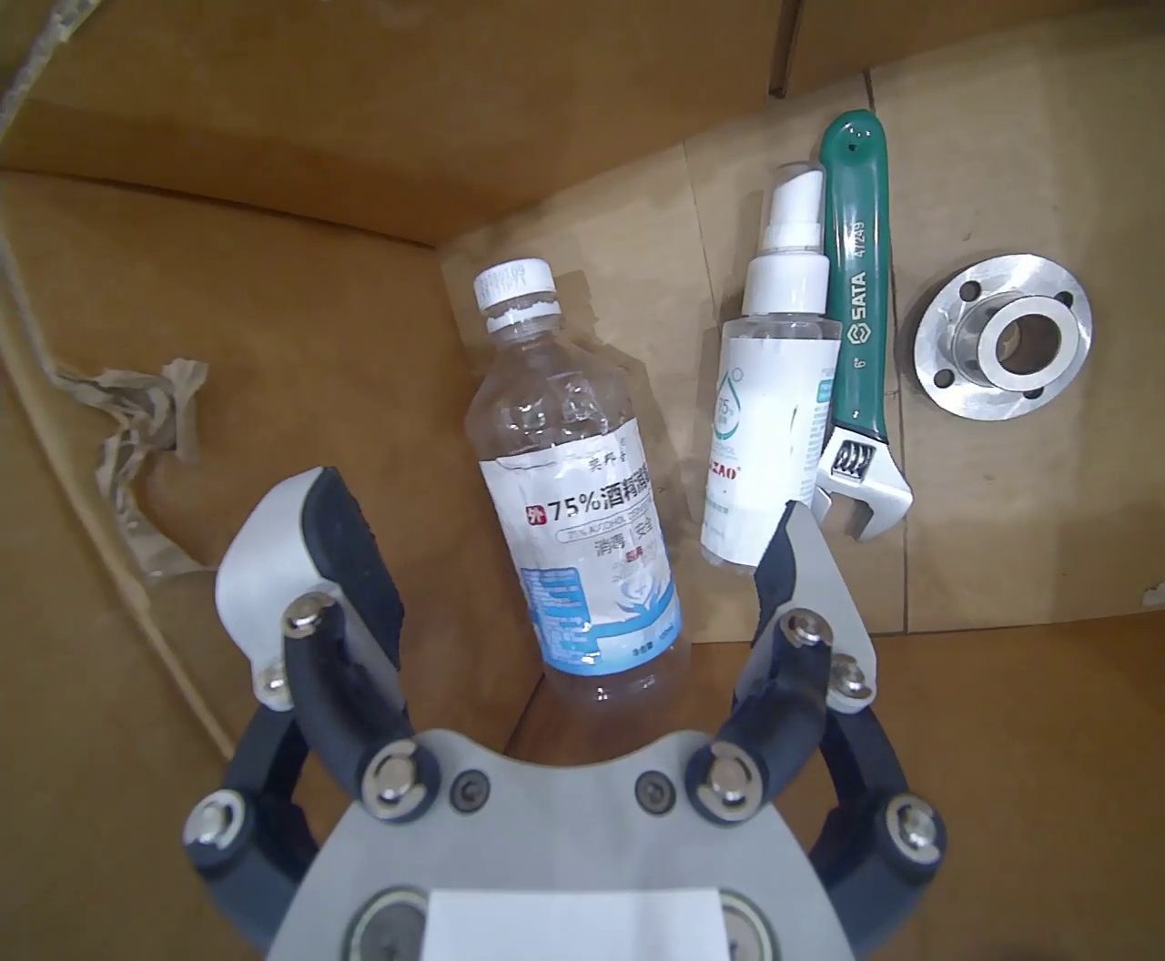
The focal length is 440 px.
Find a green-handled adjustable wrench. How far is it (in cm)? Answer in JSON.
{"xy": [859, 469], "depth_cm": 16.4}
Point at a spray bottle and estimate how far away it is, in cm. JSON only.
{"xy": [778, 355], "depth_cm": 14.4}
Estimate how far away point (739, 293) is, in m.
0.171
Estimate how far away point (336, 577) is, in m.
0.084
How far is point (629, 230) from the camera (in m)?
0.176
